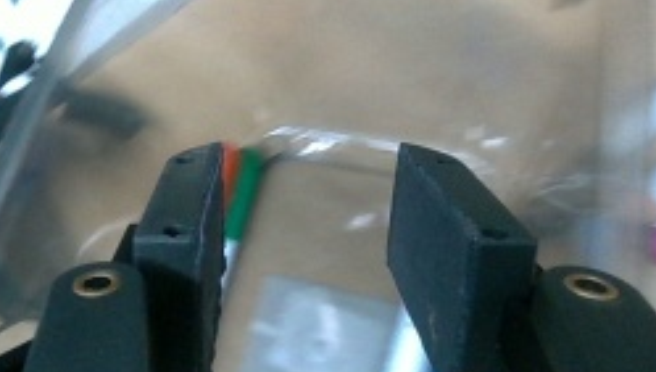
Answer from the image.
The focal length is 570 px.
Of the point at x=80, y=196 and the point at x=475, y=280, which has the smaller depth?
The point at x=475, y=280
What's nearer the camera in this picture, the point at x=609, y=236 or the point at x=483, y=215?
The point at x=483, y=215
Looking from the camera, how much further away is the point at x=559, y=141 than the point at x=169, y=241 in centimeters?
19.5cm
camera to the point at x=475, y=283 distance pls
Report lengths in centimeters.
7.8cm
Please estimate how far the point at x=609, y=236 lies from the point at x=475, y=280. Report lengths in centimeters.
6.4cm
